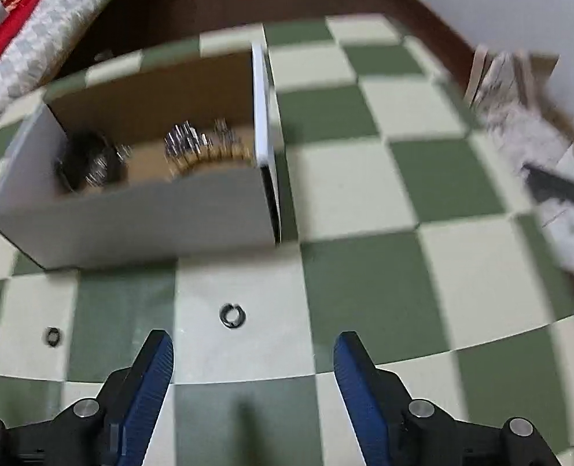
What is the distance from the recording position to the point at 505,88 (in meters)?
0.586

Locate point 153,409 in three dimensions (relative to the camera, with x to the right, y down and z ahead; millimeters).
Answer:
(-33, 45, 78)

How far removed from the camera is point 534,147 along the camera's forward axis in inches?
22.48

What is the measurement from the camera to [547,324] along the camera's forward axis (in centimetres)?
16.9

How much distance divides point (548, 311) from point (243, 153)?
0.232m

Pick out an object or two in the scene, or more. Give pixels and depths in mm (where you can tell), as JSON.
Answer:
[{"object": "black band", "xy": [84, 165]}, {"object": "silver chain", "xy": [192, 137]}, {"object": "white cardboard box", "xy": [151, 213], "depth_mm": 174}]

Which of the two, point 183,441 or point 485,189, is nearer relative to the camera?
point 183,441

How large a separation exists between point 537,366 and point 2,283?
0.373 m

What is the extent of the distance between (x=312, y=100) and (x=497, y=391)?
0.252m

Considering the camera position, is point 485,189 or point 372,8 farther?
point 372,8

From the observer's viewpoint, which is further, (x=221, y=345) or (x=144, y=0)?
(x=144, y=0)

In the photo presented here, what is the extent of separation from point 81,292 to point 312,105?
0.226 metres

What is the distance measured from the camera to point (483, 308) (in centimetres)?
18.0

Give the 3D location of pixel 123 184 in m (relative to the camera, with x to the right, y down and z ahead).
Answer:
(-0.123, -0.038, 0.249)

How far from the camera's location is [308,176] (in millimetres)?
240

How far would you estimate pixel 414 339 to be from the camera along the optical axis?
0.175 metres

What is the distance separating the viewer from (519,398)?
149 millimetres

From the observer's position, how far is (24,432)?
53mm
